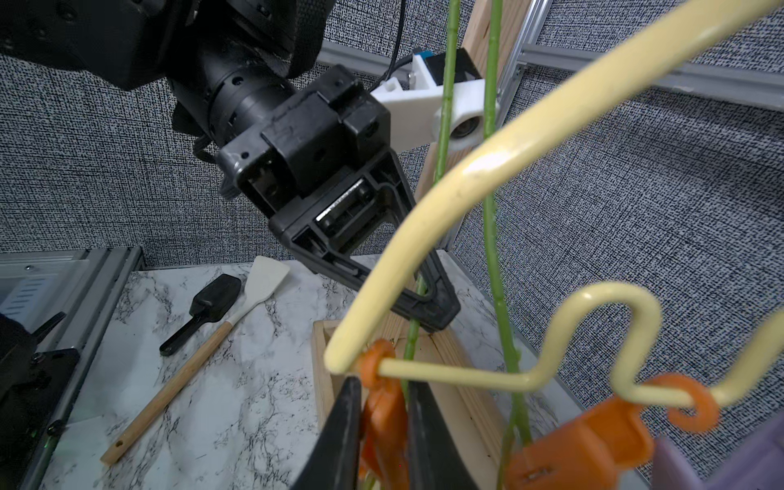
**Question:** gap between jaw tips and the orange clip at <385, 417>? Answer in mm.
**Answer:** 14 mm

